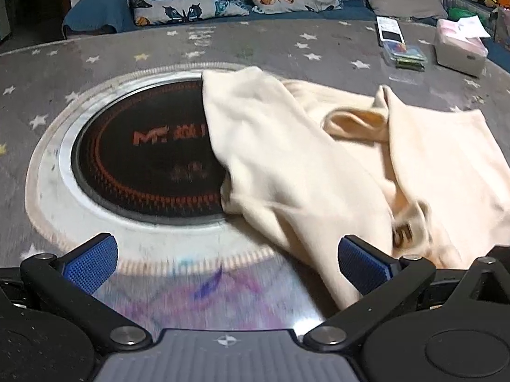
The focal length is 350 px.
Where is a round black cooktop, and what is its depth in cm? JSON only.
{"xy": [145, 161], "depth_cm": 30.3}
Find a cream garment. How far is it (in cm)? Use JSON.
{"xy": [319, 163], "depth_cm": 25.4}
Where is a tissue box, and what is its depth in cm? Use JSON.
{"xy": [461, 55], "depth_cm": 44.7}
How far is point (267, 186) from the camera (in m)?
0.24
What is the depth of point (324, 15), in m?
1.80
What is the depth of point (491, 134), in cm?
29.8
